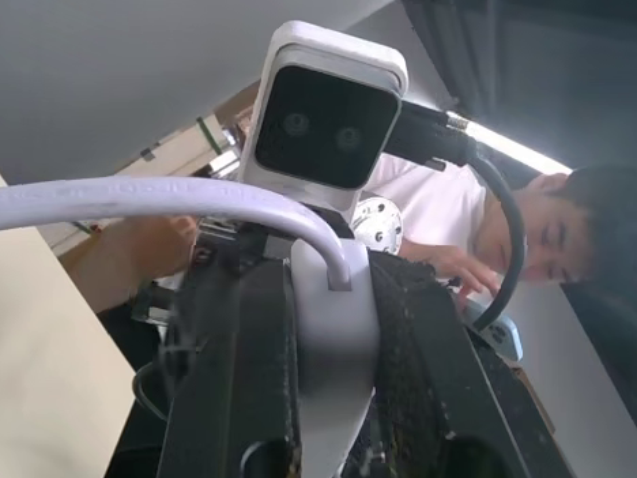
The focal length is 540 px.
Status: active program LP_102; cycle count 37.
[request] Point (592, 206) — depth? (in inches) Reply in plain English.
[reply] The camera is 35 inches from point (592, 206).
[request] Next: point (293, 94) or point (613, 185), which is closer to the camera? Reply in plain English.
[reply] Point (293, 94) is closest.
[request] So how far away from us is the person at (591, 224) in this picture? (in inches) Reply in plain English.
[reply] That's 35 inches.
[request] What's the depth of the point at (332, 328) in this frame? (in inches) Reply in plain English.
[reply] I'd say 3 inches.
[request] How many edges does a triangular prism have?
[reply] Nine edges.
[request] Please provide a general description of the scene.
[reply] The tilted view shows an indoor workspace with a white cable curving in from the left and a white device with a dark face near the top centre. A man in a light-coloured shirt is on the right, looking down, and another hand and forearm are visible on the left. Various items are cluttered in the background.
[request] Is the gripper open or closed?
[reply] The gripper is partly open, with its dark fingers on either side of a white object.
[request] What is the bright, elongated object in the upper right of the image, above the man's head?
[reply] It is a lit tube-shaped ceiling light.
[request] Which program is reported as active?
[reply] The active program is LP_102.
